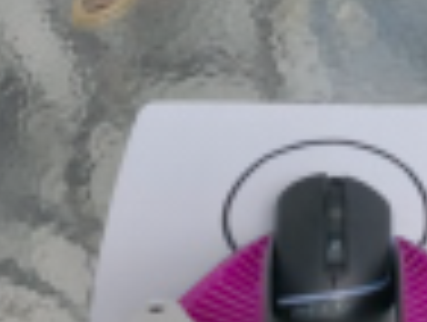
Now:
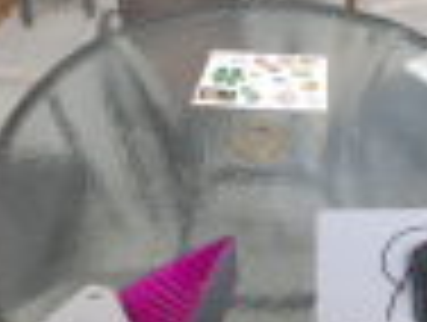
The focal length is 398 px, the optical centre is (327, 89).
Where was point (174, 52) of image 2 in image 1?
out of view
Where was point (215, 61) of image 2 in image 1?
out of view
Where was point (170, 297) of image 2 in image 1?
on the gripper
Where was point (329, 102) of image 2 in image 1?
out of view
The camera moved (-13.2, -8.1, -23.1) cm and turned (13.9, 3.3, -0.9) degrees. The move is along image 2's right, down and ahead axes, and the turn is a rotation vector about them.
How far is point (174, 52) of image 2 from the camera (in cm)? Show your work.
Same point in image 1: out of view, so can't triangulate
Depth by eye ≈ 72.8 cm
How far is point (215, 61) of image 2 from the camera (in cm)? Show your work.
Same point in image 1: out of view, so can't triangulate
Depth by eye ≈ 71.3 cm
